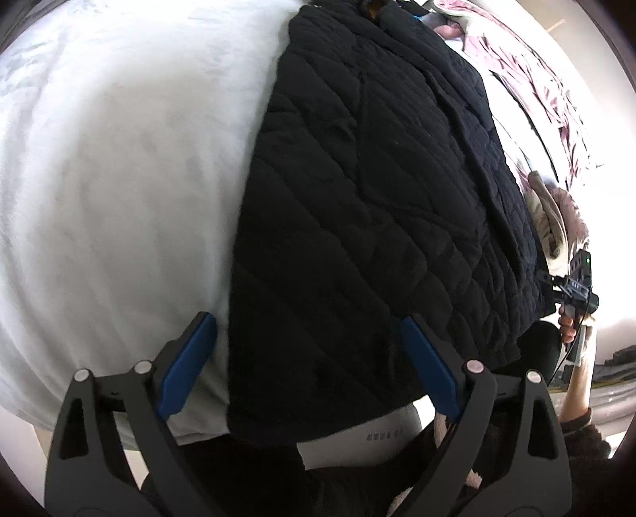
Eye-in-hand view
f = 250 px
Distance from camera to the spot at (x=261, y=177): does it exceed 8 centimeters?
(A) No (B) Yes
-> B
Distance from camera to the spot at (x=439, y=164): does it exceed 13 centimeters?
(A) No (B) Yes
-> B
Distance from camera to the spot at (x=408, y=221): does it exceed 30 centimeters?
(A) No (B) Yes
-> A
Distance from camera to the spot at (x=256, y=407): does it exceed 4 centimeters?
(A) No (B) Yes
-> B
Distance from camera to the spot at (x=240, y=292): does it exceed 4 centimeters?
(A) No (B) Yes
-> B
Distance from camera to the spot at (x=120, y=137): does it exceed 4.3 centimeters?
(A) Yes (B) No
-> A
